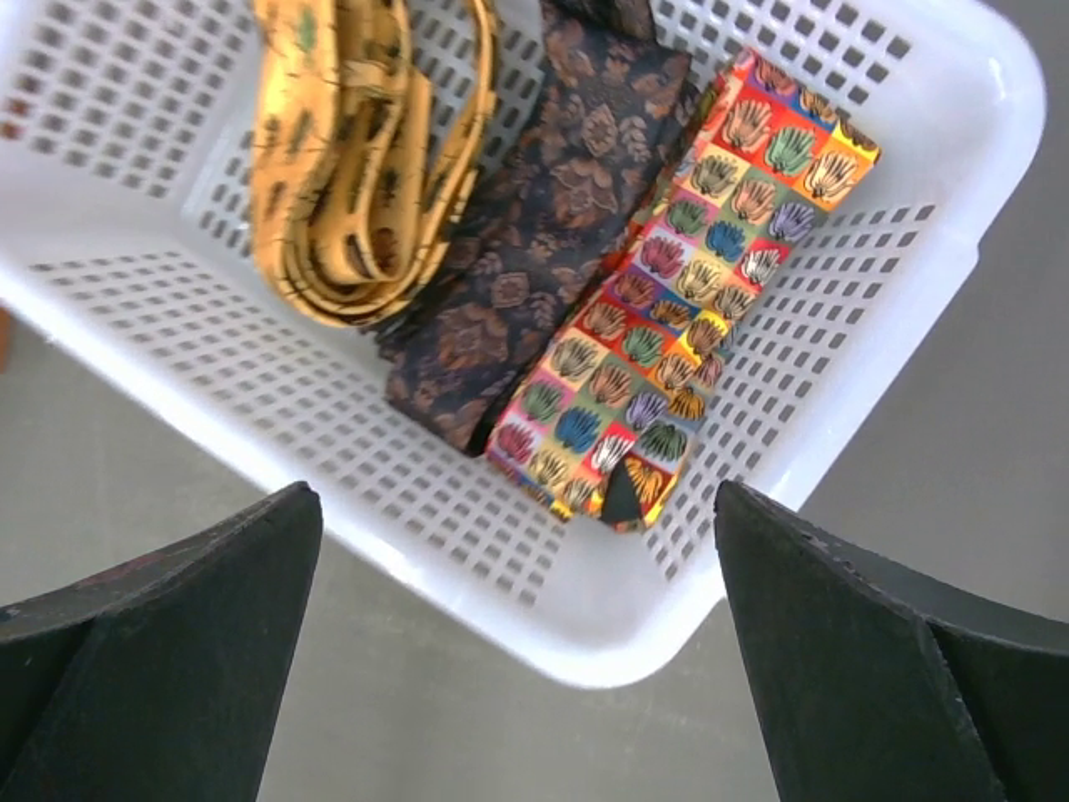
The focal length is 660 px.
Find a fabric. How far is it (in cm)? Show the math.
Pixel: (618, 393)
Endpoints: (552, 508), (818, 95)
Size in pixels = sqrt((818 - 552)^2 + (508 - 95)^2) = 491 px
True size ≈ 19.6 cm
Distance = focal length * true size / size in pixels = 660 * 19.6 / 491 = 26.3 cm
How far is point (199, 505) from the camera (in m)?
0.367
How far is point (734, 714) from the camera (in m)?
0.340
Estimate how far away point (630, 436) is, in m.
0.270
